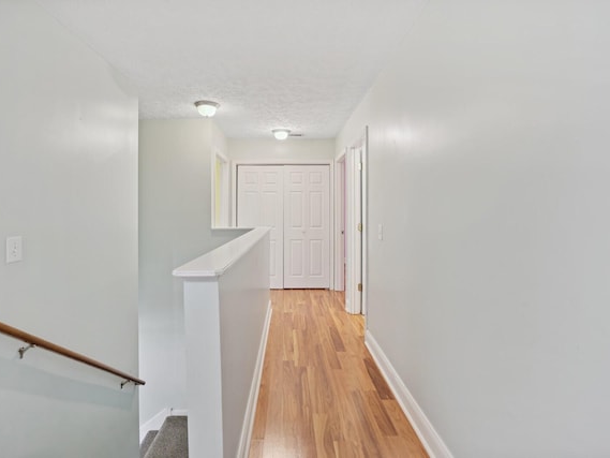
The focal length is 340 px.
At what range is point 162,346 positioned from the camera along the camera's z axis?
421 cm

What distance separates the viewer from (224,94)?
3311 millimetres

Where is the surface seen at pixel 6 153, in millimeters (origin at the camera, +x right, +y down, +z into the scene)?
(-1461, -368, 1634)

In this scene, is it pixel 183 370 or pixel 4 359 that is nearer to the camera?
pixel 4 359

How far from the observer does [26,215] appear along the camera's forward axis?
177 centimetres

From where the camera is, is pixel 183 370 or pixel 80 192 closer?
pixel 80 192

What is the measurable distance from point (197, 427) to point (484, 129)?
58.5 inches

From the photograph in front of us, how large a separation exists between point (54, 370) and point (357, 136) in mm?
3200

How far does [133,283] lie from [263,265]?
46.9 inches

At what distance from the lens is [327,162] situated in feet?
18.0

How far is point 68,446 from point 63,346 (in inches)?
22.9

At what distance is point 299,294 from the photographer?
5247mm

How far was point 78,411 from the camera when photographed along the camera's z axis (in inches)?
82.7

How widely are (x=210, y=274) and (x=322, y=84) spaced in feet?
7.89

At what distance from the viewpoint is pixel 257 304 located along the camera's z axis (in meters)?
2.75

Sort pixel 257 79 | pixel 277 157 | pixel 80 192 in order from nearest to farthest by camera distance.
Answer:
pixel 80 192 → pixel 257 79 → pixel 277 157

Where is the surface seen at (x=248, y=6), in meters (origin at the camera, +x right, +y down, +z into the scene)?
(-0.31, -1.21, 1.86)

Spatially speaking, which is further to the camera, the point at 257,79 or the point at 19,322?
the point at 257,79

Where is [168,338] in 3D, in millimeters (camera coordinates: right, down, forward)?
(-1689, 1353, 4202)

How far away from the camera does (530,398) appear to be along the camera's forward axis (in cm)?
106

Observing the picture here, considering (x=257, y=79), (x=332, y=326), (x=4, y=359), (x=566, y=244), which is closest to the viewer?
(x=566, y=244)

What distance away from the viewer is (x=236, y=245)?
205 cm

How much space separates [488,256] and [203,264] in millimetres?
1049
